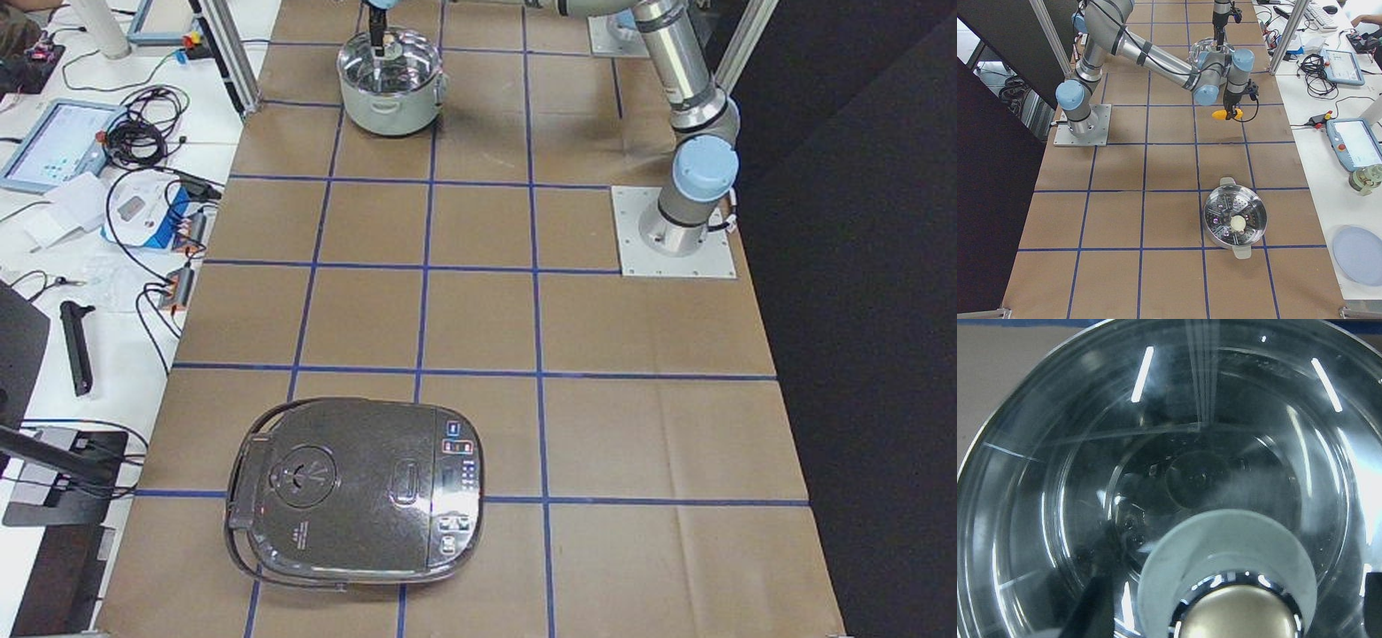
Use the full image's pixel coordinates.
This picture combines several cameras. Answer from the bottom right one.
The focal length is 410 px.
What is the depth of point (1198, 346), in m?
0.20
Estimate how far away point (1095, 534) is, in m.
0.27
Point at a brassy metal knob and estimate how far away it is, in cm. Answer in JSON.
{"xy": [1236, 626], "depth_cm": 13.2}
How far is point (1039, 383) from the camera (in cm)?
18.2
